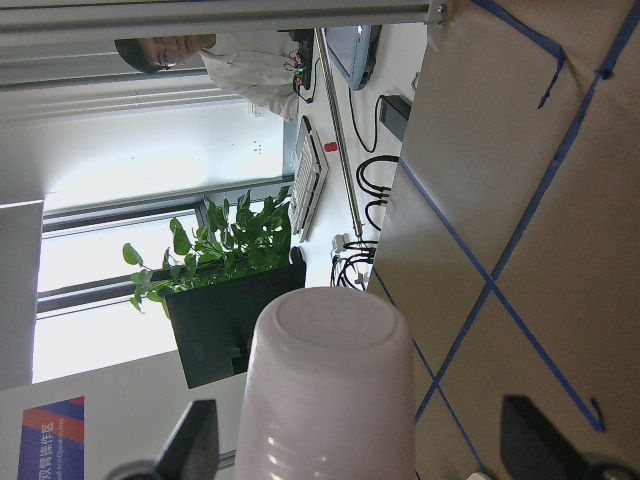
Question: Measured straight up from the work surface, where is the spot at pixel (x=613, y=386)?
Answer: It's 0.0 cm up.

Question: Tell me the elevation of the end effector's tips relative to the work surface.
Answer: I'd estimate 28.0 cm.

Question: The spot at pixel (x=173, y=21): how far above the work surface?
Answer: Its height is 29.2 cm.

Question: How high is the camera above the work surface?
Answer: The camera is at 32.6 cm.

